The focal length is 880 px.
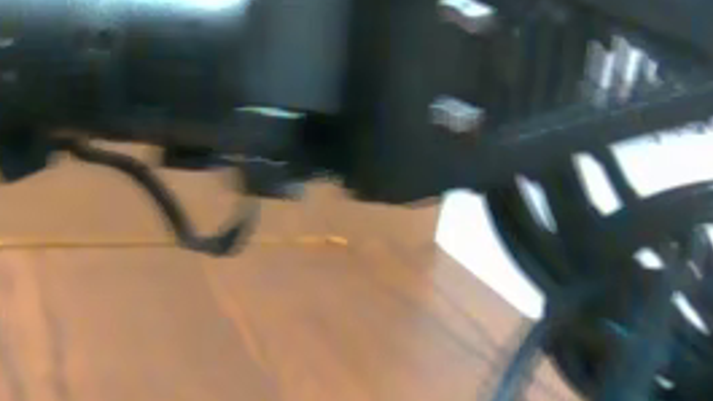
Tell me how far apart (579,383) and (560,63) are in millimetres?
80

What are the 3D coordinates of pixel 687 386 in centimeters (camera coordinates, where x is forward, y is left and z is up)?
(21.3, -7.3, -4.2)

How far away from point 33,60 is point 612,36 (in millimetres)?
137

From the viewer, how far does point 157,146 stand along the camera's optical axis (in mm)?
228

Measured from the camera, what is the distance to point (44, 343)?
31.42 inches

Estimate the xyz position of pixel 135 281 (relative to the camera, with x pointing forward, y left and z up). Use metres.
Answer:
(0.959, 0.248, -0.090)

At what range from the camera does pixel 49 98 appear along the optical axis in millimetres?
225

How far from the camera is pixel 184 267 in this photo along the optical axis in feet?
3.32

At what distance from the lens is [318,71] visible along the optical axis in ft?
0.60

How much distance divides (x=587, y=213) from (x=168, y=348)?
67.5cm

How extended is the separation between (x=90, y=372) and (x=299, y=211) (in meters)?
0.43

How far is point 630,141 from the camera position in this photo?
19.5cm

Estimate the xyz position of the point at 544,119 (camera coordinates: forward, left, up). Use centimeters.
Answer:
(19.6, -3.8, 1.6)

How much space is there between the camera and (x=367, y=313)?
97.7 centimetres

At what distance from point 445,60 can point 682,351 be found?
3.35 inches

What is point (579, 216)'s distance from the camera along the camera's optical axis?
0.21 m

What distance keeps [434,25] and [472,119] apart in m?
0.02

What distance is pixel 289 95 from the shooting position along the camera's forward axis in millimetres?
182
